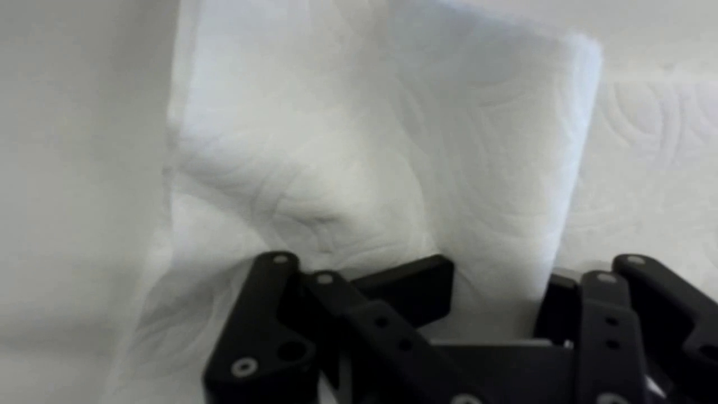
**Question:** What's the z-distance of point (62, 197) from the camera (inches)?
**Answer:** 4.9 in.

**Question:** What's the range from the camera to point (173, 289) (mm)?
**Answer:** 136 mm.

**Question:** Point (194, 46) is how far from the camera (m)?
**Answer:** 0.122 m.

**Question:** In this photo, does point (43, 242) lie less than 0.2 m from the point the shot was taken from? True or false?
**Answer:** True.

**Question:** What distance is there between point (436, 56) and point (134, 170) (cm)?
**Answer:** 10.3 cm.

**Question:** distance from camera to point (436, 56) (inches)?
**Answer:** 5.4 in.

